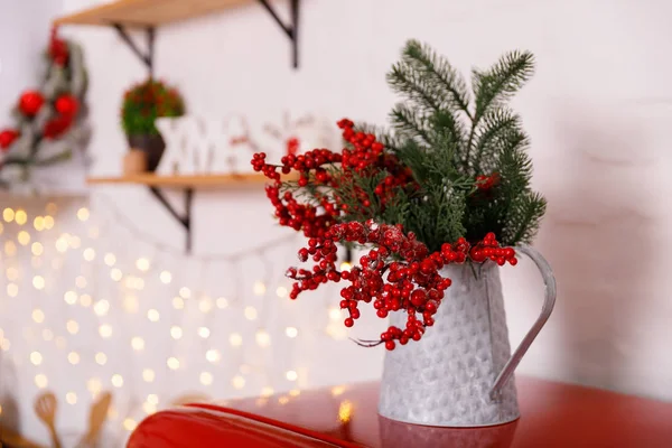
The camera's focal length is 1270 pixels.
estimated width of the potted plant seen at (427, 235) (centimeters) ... 34.3
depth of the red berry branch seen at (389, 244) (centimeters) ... 151.7
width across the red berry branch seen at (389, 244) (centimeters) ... 29.0
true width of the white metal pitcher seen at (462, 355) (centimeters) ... 20.5
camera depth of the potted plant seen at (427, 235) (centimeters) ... 167.4
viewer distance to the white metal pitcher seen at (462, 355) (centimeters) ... 166.7
